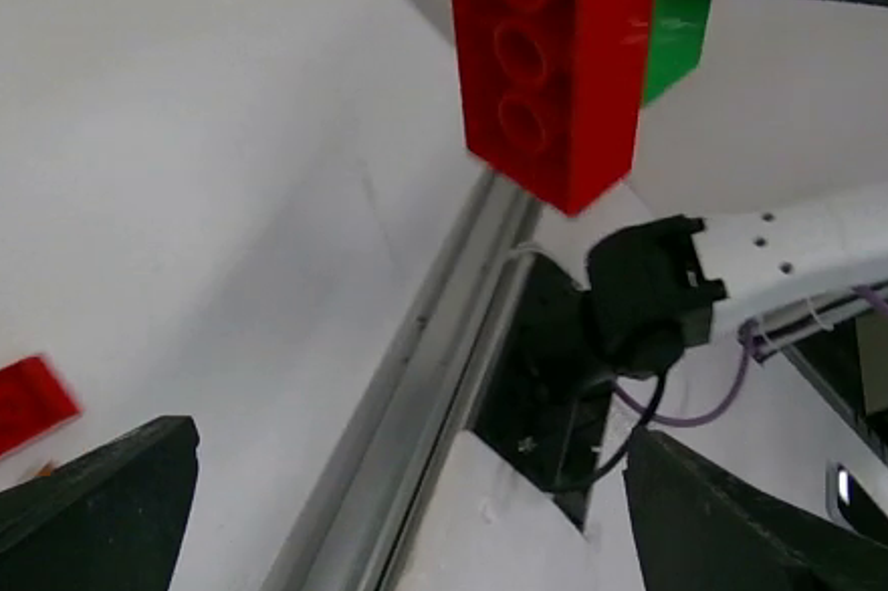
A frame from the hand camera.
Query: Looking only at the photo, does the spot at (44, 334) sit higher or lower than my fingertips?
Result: higher
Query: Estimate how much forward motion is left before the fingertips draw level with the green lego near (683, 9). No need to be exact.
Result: 6 cm
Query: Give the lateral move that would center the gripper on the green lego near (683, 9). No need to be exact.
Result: 5 cm right
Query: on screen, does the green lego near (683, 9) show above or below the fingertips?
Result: above
